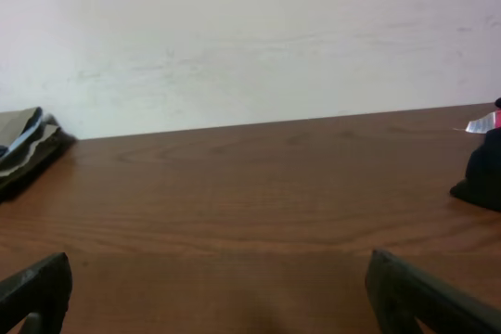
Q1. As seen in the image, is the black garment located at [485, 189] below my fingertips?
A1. No.

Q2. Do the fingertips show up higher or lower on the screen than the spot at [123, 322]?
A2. Higher.

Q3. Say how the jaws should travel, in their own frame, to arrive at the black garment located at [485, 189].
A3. 11.6 in to the right, 3.5 in down and 8.5 in forward.

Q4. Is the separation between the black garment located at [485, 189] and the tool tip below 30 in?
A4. Yes.

